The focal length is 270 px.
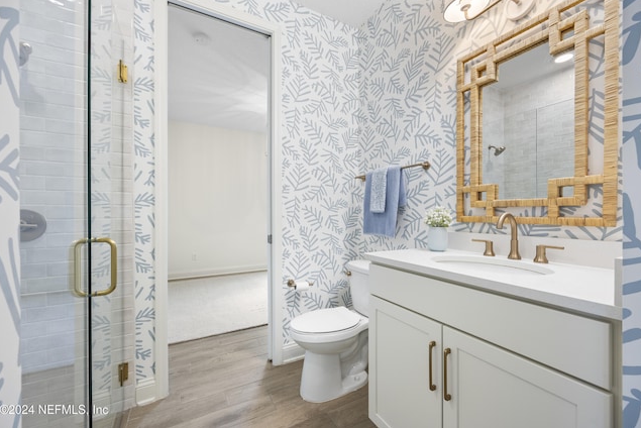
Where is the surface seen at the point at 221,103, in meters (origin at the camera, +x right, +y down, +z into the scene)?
(-1.30, -1.45, 3.54)

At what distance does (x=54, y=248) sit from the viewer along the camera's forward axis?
0.86 metres

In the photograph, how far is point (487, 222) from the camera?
132 cm

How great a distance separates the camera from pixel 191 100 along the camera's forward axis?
3445mm

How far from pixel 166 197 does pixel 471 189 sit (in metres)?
1.67

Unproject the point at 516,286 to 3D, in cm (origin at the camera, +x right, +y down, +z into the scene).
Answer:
(53, 19, 73)

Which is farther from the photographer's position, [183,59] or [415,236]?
[183,59]

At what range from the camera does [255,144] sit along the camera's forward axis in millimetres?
4741

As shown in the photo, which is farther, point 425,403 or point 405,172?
point 405,172

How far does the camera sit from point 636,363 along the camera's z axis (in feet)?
1.26

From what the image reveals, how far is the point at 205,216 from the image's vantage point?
4.39 metres

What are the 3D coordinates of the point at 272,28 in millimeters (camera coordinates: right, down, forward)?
(-333, -1270, 1850)

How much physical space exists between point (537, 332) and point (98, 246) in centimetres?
152

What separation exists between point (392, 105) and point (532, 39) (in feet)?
2.76

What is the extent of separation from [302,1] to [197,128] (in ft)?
9.80

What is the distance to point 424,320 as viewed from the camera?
101 cm

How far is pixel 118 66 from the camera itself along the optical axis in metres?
1.36

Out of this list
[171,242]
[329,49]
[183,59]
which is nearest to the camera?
[329,49]

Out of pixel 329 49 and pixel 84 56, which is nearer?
pixel 84 56

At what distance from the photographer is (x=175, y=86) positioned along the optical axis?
3.09 metres

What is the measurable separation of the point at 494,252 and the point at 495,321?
558 mm

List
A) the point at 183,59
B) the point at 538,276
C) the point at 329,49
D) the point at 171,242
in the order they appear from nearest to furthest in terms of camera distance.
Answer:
the point at 538,276 → the point at 329,49 → the point at 183,59 → the point at 171,242

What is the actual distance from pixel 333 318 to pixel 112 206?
1344mm
